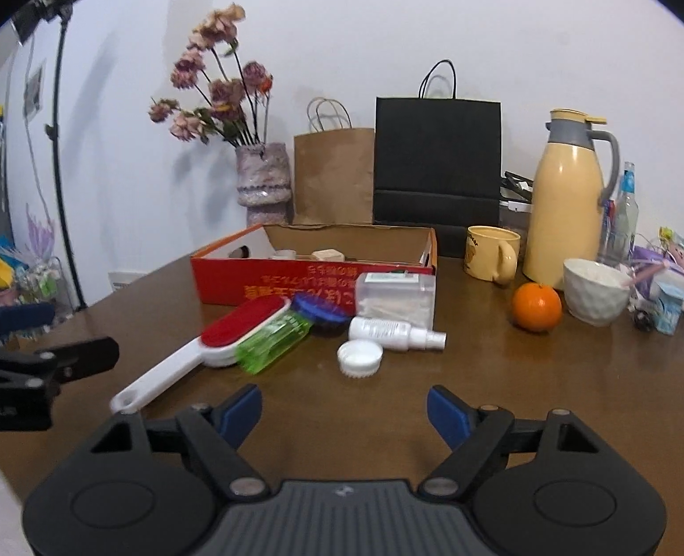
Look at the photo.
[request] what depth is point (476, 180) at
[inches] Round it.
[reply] About 23 in.
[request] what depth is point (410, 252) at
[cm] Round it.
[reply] About 58 cm.
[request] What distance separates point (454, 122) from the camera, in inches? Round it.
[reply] About 22 in.
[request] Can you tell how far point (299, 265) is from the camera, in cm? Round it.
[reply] About 39 cm.
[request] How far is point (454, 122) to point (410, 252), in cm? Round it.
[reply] About 28 cm.
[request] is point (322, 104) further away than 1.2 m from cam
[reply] No.
